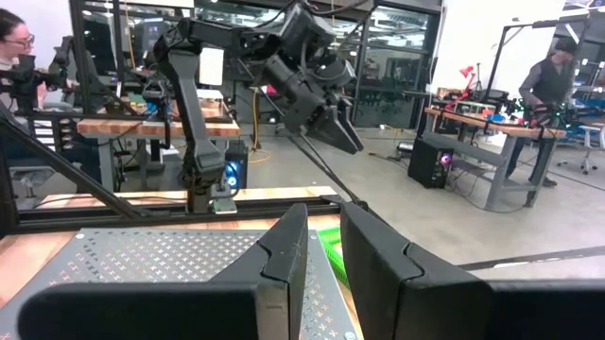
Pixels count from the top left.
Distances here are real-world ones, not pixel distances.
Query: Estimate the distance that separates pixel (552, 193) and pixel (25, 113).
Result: roughly 486 cm
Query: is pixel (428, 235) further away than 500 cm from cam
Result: nope
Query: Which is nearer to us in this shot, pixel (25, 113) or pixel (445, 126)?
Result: pixel (25, 113)
